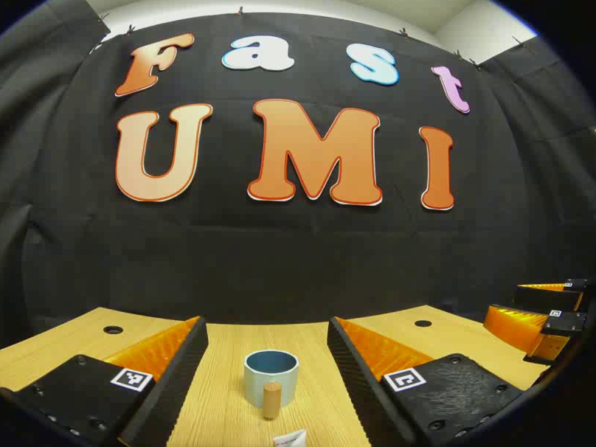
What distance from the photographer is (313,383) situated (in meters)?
0.306

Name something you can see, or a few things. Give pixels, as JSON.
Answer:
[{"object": "wooden desktop", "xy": [226, 428]}, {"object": "pale blue cup", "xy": [271, 378]}]

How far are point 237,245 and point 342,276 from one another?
32.7 centimetres

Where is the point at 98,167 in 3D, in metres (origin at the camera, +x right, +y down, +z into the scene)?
(-0.652, -0.215, 0.554)

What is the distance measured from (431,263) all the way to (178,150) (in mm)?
928

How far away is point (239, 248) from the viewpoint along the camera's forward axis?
64.4 centimetres

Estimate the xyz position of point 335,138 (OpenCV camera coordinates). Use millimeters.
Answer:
(121, -293, 675)

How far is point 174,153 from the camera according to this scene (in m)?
0.597

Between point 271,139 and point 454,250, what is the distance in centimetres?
79.0

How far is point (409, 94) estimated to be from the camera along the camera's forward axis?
0.714 meters

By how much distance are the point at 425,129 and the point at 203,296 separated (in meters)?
0.981

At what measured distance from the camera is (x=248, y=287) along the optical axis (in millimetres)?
645

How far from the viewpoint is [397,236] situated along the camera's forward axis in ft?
2.335

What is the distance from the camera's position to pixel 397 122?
0.701 meters

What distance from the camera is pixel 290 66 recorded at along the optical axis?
655mm
